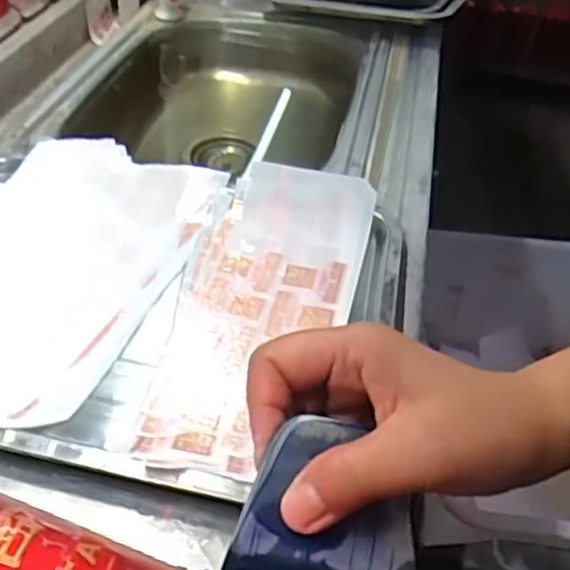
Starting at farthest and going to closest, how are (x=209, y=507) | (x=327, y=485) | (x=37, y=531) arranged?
1. (x=209, y=507)
2. (x=327, y=485)
3. (x=37, y=531)

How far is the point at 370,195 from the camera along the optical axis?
0.54 m

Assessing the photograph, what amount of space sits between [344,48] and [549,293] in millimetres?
663

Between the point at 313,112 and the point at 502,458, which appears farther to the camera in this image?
the point at 313,112

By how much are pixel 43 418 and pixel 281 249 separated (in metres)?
0.22

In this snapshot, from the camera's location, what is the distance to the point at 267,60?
0.90m

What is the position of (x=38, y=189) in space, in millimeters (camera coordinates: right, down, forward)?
(-211, -82, 560)

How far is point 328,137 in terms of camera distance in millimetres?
907

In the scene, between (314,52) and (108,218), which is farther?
(314,52)

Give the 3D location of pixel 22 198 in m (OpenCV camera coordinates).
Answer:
(-0.222, -0.073, 0.551)

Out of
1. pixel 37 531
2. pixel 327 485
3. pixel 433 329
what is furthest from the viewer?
pixel 433 329

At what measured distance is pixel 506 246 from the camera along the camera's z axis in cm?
122.5

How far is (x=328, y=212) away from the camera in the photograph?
539 mm

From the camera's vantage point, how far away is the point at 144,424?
39.5 centimetres

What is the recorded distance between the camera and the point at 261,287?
1.614 feet

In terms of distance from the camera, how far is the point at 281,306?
0.48 m

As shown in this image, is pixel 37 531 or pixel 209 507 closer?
pixel 37 531

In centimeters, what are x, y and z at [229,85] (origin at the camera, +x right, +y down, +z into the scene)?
(-6.8, -24.4, 81.2)

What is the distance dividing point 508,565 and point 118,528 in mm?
236

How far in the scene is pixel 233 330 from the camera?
46.2 centimetres

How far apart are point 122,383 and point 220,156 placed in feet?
1.24

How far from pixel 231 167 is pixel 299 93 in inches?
6.37

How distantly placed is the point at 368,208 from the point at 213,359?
0.604 feet
